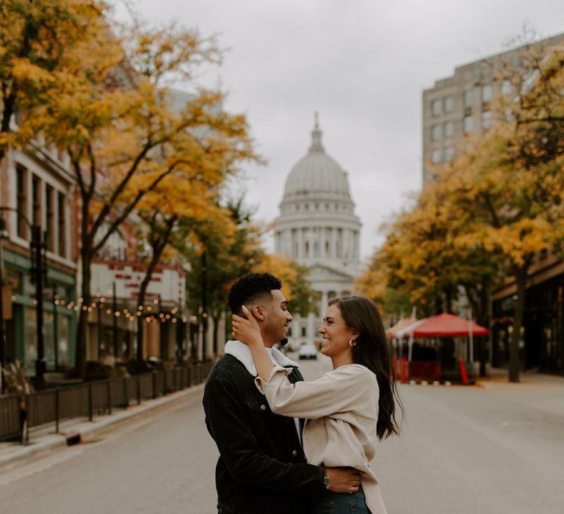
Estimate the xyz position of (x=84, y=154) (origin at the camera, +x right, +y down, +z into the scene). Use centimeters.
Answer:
(-509, -264, 2075)

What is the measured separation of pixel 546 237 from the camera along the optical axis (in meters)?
22.9

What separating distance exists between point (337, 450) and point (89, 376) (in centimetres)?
1898

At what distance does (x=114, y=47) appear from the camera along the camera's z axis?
19531 millimetres

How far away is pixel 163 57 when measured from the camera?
21156 mm

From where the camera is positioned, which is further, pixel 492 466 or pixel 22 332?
pixel 22 332

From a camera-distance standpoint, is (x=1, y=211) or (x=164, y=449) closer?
(x=164, y=449)

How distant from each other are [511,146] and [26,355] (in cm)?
1747

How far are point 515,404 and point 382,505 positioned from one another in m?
19.7

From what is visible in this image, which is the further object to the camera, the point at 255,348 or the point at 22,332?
the point at 22,332

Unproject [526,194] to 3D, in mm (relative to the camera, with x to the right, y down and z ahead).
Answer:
(8940, -2272, 29438)

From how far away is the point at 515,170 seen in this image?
1894cm

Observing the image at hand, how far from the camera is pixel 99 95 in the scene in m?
17.7

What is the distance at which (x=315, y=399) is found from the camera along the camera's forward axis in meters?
3.34

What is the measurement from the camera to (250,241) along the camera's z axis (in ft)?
160

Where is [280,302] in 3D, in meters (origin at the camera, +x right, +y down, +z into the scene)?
(-0.01, 0.20, 3.59)

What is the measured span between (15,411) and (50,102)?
18.9ft

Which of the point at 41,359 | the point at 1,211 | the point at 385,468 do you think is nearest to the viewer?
the point at 385,468

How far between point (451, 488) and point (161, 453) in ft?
16.4

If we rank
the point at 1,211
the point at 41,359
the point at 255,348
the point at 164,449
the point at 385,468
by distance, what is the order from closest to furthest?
the point at 255,348, the point at 385,468, the point at 164,449, the point at 41,359, the point at 1,211

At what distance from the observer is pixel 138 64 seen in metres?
21.1

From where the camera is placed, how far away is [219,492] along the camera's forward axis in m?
3.48

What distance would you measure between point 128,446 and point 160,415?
609 centimetres
